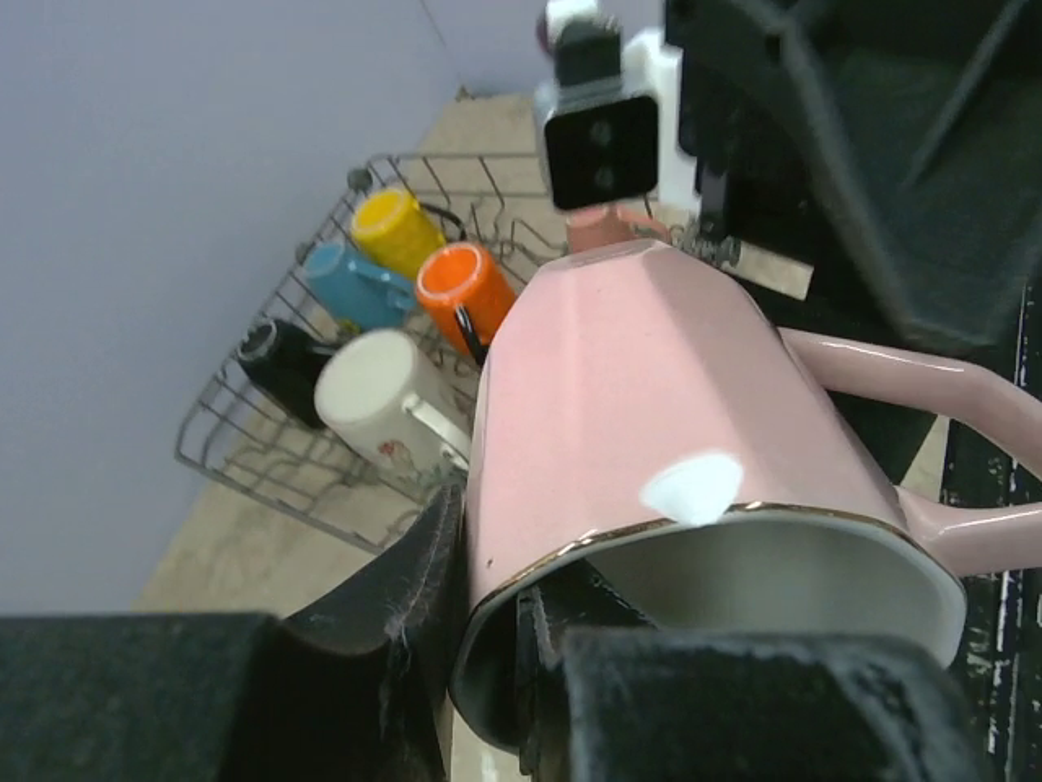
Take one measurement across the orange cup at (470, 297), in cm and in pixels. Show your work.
Actual span ≈ 8.3 cm
Opposite edges: (434, 323), (503, 274)
Span in pixels = √((503 − 434)² + (323 − 274)²) = 85 px
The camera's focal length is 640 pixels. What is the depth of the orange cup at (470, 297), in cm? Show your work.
Depth = focal length × actual span ÷ span in pixels = 640 × 8.3 ÷ 85 = 62.5 cm
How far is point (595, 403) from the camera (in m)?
0.113
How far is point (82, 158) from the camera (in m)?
0.576
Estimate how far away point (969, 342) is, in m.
0.099
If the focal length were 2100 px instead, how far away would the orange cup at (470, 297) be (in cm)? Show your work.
Depth = focal length × actual span ÷ span in pixels = 2100 × 8.3 ÷ 85 = 205.1 cm
